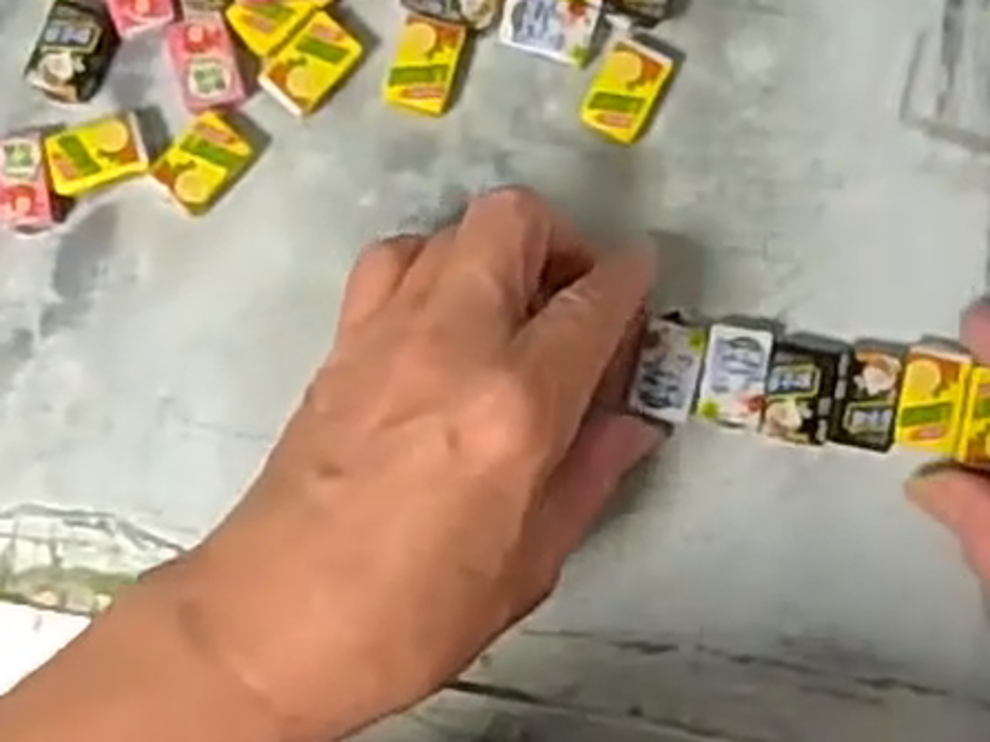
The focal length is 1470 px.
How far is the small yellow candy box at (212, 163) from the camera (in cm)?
40.5
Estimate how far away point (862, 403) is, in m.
0.39
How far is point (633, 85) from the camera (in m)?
0.40
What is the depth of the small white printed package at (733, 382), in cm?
39.5
